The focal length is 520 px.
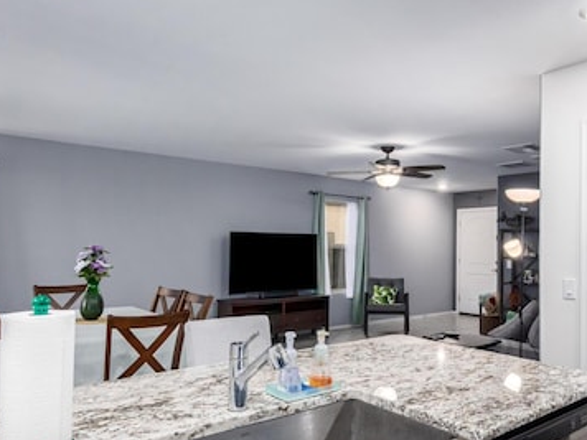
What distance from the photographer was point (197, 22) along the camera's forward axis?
2.67 metres

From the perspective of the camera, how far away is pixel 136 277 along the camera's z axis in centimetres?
609

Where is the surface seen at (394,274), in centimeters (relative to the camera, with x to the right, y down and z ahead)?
(170, 91, 840)

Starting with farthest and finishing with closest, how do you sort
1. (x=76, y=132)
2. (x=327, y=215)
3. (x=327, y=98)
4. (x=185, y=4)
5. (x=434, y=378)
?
(x=327, y=215)
(x=76, y=132)
(x=327, y=98)
(x=185, y=4)
(x=434, y=378)

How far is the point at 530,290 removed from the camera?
6.67m

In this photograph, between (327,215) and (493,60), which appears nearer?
(493,60)

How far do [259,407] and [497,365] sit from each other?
3.04ft

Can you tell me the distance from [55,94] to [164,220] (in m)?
2.51

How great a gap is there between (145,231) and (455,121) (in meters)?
3.72

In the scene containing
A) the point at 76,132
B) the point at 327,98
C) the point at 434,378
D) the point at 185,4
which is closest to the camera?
the point at 434,378

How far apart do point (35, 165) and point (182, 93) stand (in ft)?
8.34

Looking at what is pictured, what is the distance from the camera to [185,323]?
288 cm

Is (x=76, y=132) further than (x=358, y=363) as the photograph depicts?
Yes

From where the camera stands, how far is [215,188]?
671 cm

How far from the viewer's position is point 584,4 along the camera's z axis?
2.21 m

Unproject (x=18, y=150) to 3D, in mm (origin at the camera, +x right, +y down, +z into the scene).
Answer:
(-2677, -664, 5518)

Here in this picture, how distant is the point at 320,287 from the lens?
736cm

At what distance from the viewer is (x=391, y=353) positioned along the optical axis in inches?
76.8

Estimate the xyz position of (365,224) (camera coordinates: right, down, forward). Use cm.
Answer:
(113, 9, 795)

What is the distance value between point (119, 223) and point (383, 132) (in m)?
3.14

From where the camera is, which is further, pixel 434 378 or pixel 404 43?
pixel 404 43

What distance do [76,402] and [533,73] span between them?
295cm

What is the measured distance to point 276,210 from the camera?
719cm
